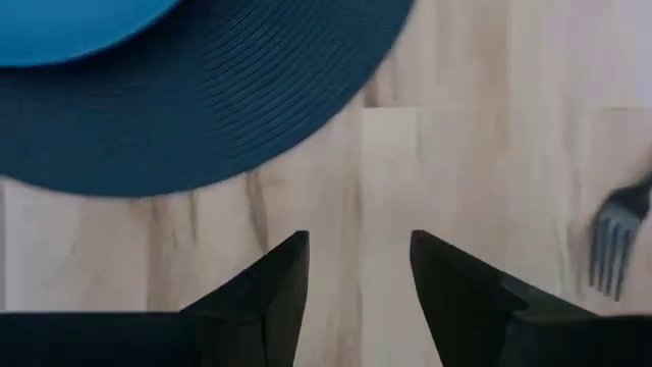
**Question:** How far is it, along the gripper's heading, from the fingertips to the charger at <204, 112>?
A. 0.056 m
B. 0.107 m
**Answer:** B

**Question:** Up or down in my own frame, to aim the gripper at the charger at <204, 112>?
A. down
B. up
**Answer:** B

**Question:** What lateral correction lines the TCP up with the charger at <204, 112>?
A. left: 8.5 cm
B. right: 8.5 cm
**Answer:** A

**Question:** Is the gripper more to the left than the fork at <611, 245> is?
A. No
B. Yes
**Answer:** B

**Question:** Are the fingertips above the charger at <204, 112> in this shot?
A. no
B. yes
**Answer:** A

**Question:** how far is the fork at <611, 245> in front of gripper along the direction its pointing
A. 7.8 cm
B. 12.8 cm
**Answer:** A

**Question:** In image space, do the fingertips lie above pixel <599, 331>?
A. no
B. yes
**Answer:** B

